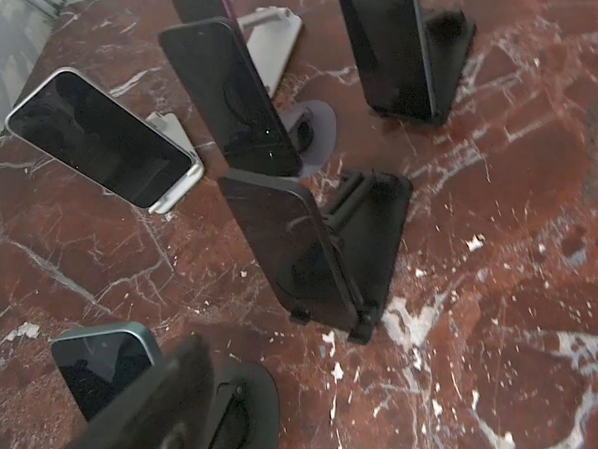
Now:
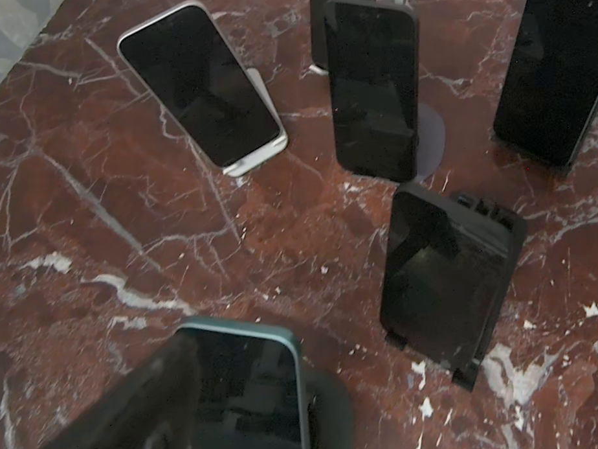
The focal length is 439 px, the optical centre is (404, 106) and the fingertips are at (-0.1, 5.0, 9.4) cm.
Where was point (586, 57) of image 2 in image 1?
[398, 16]
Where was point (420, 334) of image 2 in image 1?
[316, 307]
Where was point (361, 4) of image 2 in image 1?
[184, 28]
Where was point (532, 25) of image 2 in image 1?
[345, 2]
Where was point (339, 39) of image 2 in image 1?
[178, 64]
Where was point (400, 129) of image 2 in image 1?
[265, 128]
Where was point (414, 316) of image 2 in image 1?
[299, 291]
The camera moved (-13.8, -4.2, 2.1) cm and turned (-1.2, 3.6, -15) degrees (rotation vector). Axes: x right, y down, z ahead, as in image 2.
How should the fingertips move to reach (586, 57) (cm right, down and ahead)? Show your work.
In image 1: (398, 16)
Lens distortion: small
With the camera's turn undone = (398, 16) rotated by (1.2, -3.6, 15) degrees = (395, 4)
Shift in x = 395 − 586 = -191 px
Pixels from centre = 395 − 404 = -9 px
Depth = (focal length × move right − pixels from centre × move ahead) / shift = (439 × (-13.8) − (-9) × 2.1) / (-191) = (-6058.2 − (-18.9)) / (-191) = -6039.3 / (-191) = 31.6 cm
Right of the camera ≈ 13.2 cm
Down from the camera ≈ -3.3 cm
From the fingertips = (right, down, depth) − fingertips = (13.2, -3.3, 31.6) − (-0.1, 5.0, 9.4) = (13.3, -8.3, 22.2) cm
Between the fingers? no
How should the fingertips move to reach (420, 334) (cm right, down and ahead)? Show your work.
In image 1: (316, 307)
Lens distortion: small
With the camera's turn undone = (316, 307) rotated by (1.2, -3.6, 15) degrees = (239, 266)
Shift in x = 239 − 420 = -181 px
Pixels from centre = 239 − 404 = -165 px
Depth = (focal length × move right − pixels from centre × move ahead) / shift = (439 × (-13.8) − (-165) × 2.1) / (-181) = (-6058.2 − (-346.5)) / (-181) = -5711.7 / (-181) = 31.6 cm
Right of the camera ≈ 1.2 cm
Down from the camera ≈ 15.4 cm
From the fingertips = (right, down, depth) − fingertips = (1.2, 15.4, 31.6) − (-0.1, 5.0, 9.4) = (1.3, 10.4, 22.2) cm
Between the fingers? no
